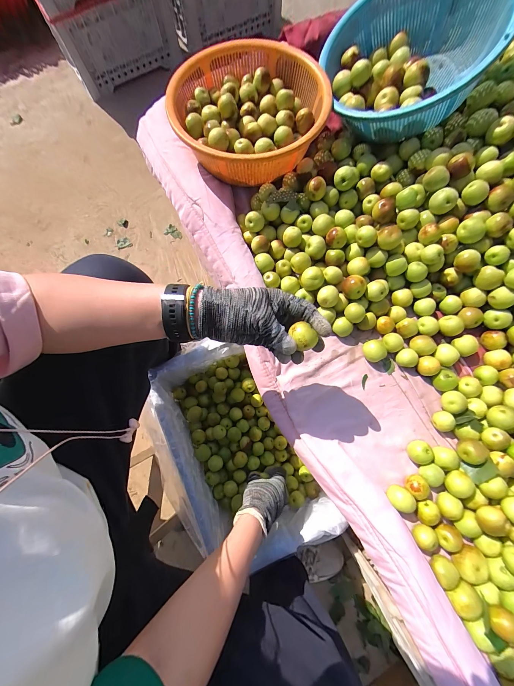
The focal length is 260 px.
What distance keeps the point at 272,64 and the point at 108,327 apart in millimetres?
534

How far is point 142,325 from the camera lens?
0.277 m

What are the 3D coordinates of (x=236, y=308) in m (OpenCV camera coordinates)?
(-0.021, -0.035, 0.268)

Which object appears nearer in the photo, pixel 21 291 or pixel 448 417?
pixel 21 291

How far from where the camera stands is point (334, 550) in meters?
0.637

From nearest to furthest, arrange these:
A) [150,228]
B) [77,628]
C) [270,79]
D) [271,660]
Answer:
[77,628], [271,660], [270,79], [150,228]

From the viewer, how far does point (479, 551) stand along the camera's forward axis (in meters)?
0.361

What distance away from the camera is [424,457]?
380mm

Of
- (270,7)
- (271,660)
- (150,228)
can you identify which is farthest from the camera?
(270,7)

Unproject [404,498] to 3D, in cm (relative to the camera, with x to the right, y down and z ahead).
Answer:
(20.5, 21.5, 36.4)

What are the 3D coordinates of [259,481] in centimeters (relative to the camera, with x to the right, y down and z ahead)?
(0.4, 24.2, 46.2)

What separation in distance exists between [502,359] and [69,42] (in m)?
1.701

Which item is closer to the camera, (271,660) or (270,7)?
(271,660)

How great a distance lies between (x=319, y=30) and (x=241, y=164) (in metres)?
0.317

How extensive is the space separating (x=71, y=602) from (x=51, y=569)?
25 mm

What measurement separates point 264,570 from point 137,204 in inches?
43.99

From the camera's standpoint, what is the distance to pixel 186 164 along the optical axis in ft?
1.579

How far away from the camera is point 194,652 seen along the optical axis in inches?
9.67

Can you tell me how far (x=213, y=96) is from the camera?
1.564 feet

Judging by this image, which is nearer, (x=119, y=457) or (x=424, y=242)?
(x=119, y=457)

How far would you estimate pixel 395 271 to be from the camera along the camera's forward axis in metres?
0.427

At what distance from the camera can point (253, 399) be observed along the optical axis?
63.6cm

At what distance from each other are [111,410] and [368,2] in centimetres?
76.5
